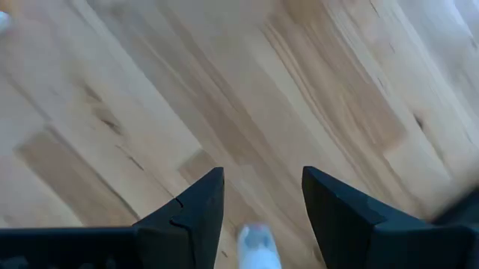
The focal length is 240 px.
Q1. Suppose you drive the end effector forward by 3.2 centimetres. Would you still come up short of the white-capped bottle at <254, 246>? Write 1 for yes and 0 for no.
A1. 1

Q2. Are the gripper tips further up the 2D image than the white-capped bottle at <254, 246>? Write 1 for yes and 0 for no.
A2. 1

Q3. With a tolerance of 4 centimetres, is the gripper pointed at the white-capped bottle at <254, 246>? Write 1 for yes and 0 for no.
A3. 0

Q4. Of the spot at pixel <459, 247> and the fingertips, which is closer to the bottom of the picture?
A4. the spot at pixel <459, 247>

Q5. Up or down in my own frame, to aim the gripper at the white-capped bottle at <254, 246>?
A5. down

